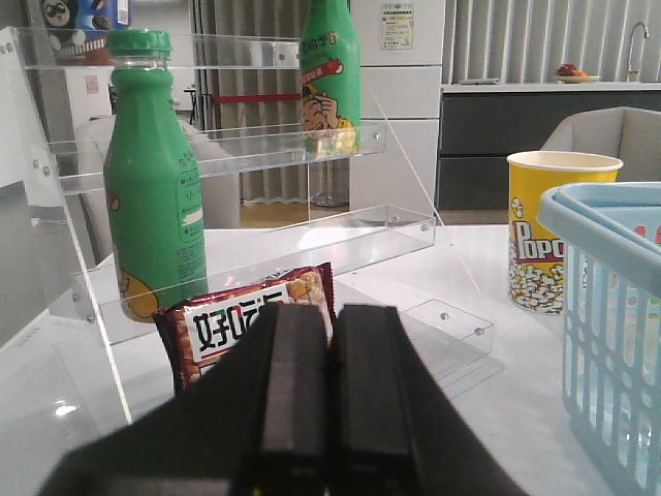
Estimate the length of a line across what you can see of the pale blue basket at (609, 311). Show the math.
Physical size ≈ 21.2 cm
Edges: (599, 183), (599, 469)
Size in the image = 469 − 183 = 286 px
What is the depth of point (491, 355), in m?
0.515
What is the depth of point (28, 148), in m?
0.399
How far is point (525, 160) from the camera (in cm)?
59.5
